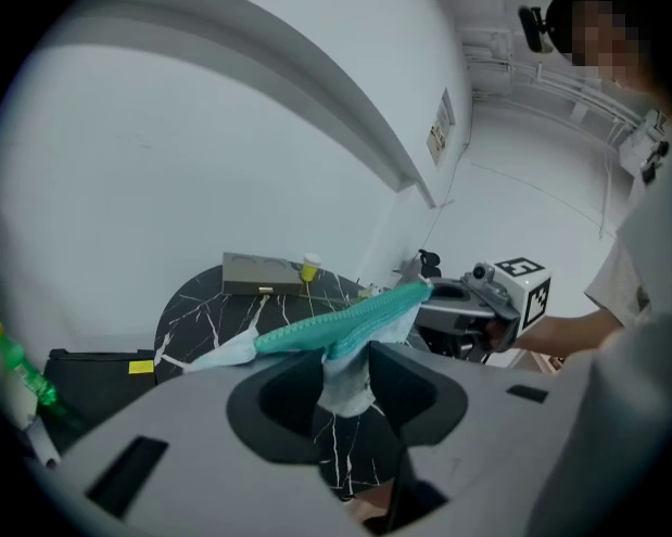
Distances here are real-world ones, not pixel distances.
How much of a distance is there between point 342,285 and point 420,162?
3.048 ft

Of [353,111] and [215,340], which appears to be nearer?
[215,340]

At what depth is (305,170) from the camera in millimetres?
613

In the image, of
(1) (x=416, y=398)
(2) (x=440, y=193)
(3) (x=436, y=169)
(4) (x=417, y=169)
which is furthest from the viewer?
(2) (x=440, y=193)

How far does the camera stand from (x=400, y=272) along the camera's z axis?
5.428 feet

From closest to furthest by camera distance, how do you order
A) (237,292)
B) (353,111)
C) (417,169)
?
(237,292) → (353,111) → (417,169)

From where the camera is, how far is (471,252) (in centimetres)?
135.9

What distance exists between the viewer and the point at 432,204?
4.753 ft

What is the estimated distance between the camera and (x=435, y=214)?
1542 millimetres

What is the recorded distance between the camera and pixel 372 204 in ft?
3.36

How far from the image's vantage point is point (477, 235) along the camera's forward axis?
51.83 inches

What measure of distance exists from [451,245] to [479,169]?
90.5 centimetres

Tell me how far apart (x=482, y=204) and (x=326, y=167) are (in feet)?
5.41

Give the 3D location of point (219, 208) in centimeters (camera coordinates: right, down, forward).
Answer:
(-39.5, -20.0, 47.4)

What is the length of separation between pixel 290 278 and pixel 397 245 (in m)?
1.13

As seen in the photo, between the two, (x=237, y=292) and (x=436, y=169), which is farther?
(x=436, y=169)

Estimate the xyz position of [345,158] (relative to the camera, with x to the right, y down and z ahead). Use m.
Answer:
(0.045, -0.535, 0.706)

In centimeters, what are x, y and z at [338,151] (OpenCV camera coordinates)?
(0.7, -54.1, 65.7)

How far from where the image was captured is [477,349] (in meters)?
0.14

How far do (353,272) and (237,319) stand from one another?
101.4cm

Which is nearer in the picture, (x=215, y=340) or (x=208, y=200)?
(x=215, y=340)

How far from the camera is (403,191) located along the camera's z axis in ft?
3.64

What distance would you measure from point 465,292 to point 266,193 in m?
0.65
